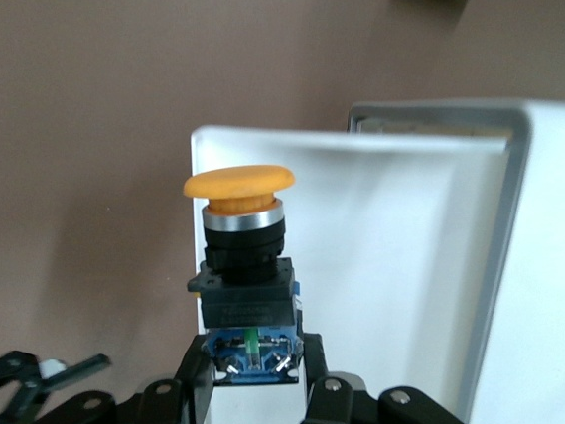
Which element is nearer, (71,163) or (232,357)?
(232,357)

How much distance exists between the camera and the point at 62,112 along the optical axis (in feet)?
1.318

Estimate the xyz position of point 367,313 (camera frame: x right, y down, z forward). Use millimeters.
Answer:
(61, 73, 275)

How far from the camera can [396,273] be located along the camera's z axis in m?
0.266

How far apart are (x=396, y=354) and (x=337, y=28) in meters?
0.324

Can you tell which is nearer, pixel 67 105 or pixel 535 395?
pixel 535 395

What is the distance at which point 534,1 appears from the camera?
0.415 m

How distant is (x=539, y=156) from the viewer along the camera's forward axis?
196 mm

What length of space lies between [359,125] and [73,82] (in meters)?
0.302

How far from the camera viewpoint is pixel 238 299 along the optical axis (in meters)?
0.135

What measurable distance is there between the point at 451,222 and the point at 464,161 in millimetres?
41

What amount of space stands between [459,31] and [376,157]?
0.905 feet

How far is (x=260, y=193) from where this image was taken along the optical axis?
133 millimetres

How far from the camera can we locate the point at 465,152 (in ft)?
0.780

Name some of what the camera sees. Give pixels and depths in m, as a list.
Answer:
- yellow button (241, 243): 0.134 m

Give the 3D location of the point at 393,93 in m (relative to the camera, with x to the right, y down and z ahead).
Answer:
(0.124, -0.132, 0.430)

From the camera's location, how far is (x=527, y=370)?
24.4cm

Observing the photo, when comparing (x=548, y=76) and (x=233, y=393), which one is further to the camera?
(x=548, y=76)
